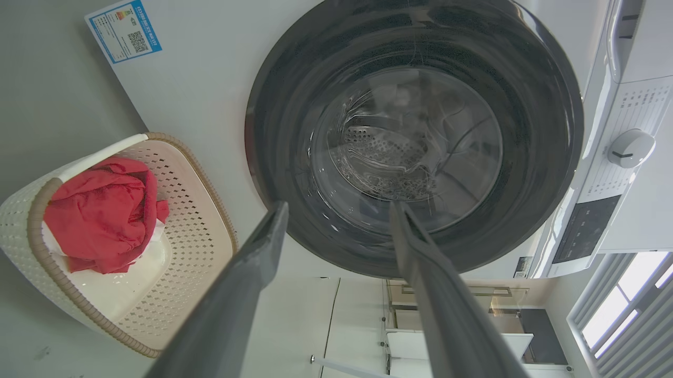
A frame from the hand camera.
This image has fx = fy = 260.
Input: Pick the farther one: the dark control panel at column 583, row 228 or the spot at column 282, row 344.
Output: The spot at column 282, row 344 is further away.
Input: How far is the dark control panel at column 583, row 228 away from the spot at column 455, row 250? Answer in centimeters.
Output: Roughly 25.8 cm in a straight line.
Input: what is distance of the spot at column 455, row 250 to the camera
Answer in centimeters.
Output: Roughly 46.2 cm from the viewpoint.
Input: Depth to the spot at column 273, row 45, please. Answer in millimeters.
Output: Close to 340 mm.
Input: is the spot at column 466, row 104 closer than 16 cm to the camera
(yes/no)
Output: no
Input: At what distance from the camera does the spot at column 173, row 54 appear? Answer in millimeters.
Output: It's roughly 366 mm from the lens.
